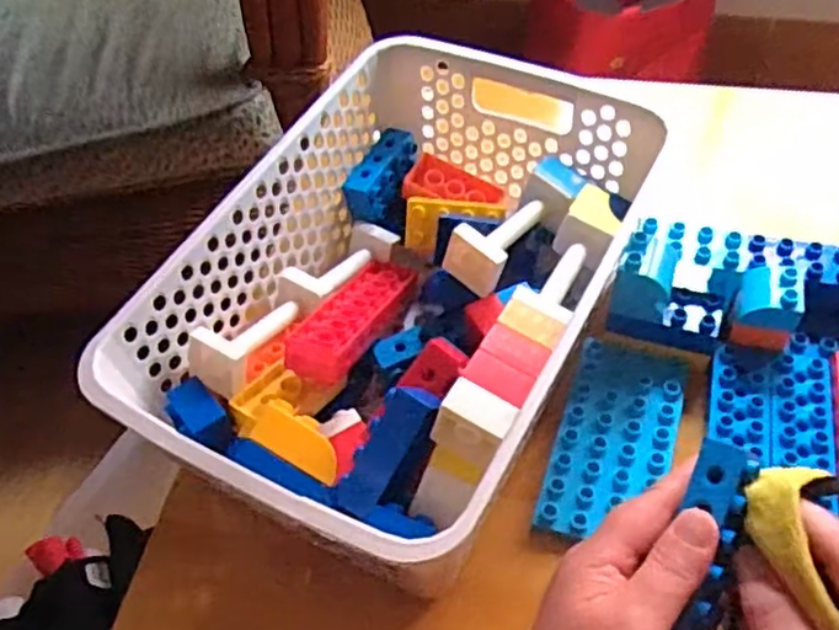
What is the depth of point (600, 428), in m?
0.436
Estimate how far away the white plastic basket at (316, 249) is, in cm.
45.4
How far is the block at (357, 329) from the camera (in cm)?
46.6
